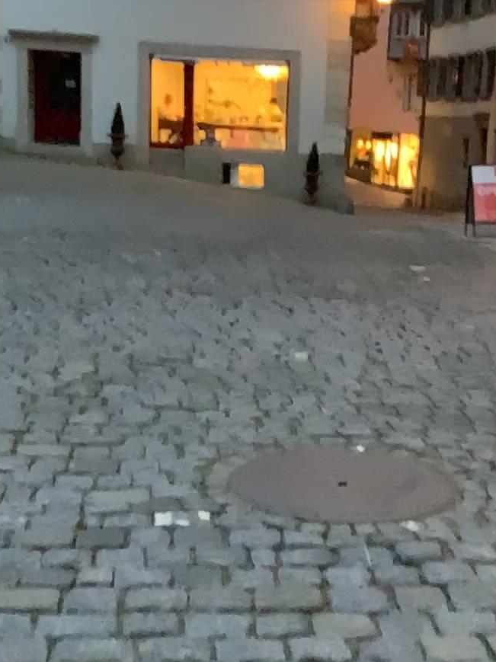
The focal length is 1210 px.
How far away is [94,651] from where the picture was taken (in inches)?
112

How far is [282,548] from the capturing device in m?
3.48

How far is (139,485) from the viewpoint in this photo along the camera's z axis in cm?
393

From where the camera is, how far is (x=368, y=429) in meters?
4.63
